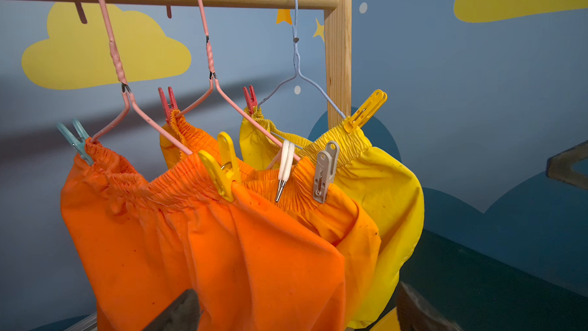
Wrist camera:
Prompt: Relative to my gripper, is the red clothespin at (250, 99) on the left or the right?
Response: Left.

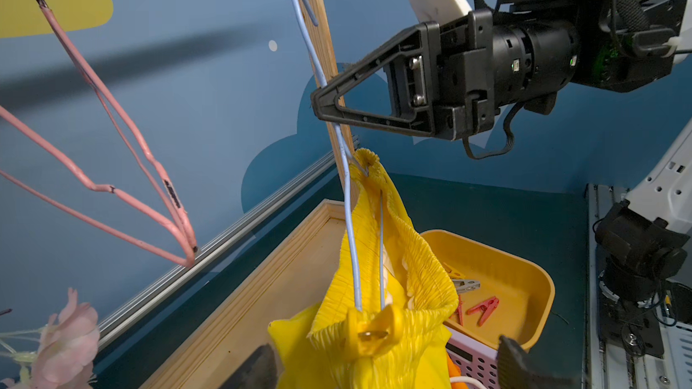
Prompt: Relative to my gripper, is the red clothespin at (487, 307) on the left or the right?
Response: Right.

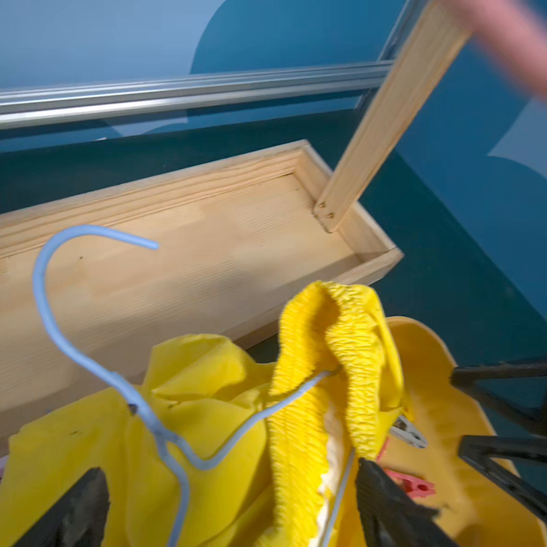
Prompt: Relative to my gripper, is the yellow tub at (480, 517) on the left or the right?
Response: Right.

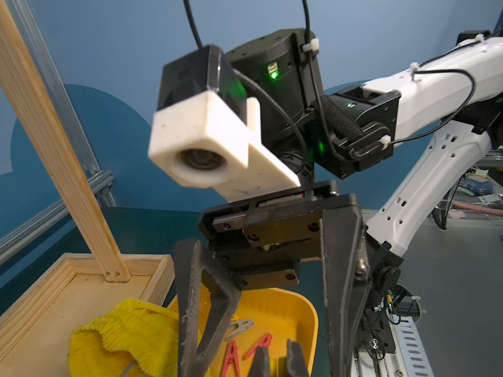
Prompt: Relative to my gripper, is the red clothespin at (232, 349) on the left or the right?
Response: Left.

